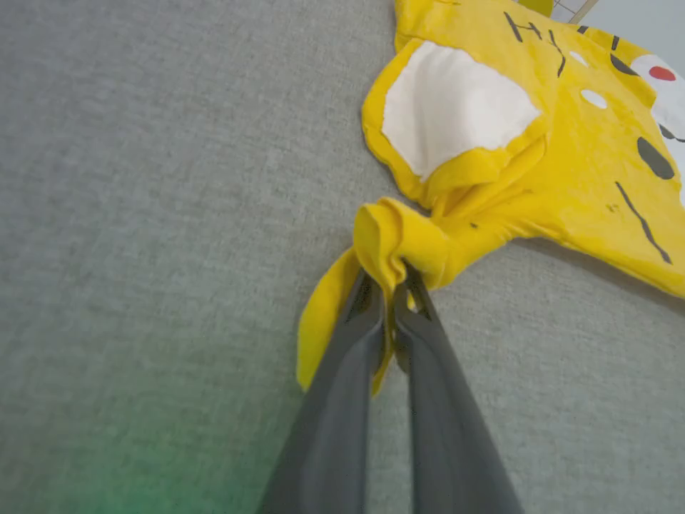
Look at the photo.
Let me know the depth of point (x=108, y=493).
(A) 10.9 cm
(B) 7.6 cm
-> B
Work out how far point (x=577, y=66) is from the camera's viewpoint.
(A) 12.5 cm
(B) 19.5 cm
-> B
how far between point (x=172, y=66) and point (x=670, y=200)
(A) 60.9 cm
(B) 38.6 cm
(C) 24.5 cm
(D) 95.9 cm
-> C
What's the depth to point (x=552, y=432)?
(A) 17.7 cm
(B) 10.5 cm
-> B
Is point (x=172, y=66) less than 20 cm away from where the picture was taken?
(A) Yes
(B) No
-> A
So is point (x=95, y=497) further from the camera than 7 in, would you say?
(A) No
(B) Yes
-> A
